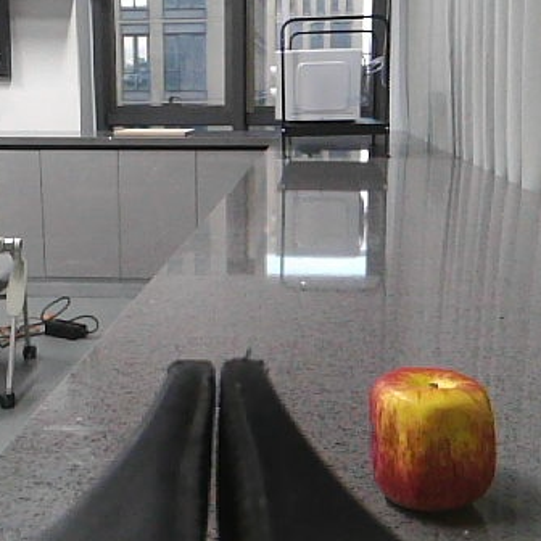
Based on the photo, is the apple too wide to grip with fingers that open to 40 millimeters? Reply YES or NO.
YES.
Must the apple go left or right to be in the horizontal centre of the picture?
left
